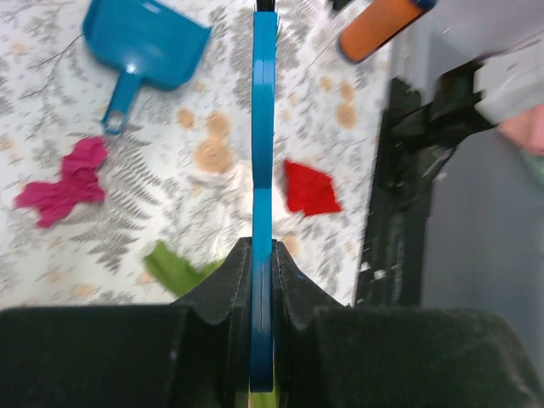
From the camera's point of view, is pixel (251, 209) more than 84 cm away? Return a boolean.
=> false
